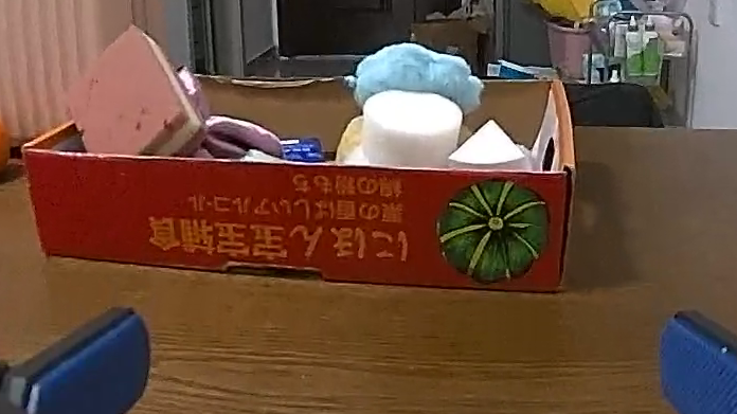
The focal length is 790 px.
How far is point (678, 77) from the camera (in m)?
2.11
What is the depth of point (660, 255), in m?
0.47
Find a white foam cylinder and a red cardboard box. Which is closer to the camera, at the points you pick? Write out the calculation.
White foam cylinder: pixel (408, 128), depth ≈ 46.7 cm
Red cardboard box: pixel (455, 229), depth ≈ 41.7 cm
Compare the depths: 41.7 < 46.7
Answer: red cardboard box
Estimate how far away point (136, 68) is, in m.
0.48
